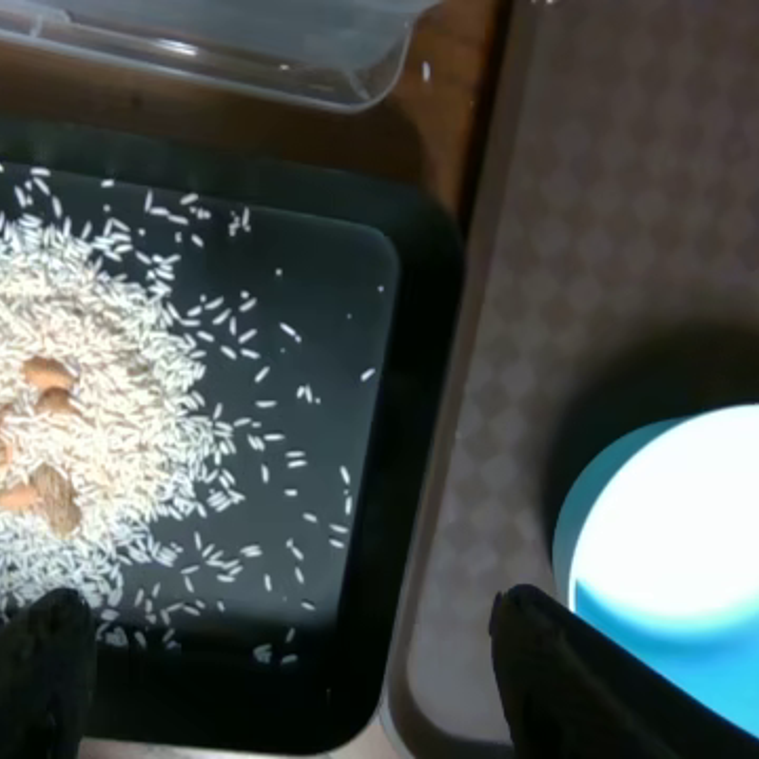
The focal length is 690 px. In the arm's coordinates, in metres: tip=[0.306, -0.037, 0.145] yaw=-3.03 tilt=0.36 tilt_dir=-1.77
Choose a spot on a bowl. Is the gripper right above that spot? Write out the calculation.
Bowl: pixel (749, 559)
Spot straight below the gripper: (237, 426)
Error right in the picture ≈ 0.195 m
Error up in the picture ≈ -0.052 m
Picture right, in the arm's axes = (cos(yaw), sin(yaw)) = (cos(-3.03), sin(-3.03)) = (-0.994, -0.111)
Picture up, in the arm's axes = (-sin(yaw), cos(yaw)) = (0.111, -0.994)
Move = error right * picture right + error up * picture up = 0.195 * (-0.994, -0.111) + (-0.052) * (0.111, -0.994) = (-0.200, 0.030) m
Target = tip + move = (0.306, -0.037) + (-0.200, 0.030) = (0.106, -0.007) m
Distance to move = sqrt((-0.200)^2 + 0.030^2) = 0.202 m
Lined up (within 0.02 m)? 0.202 >= 0.02, so no
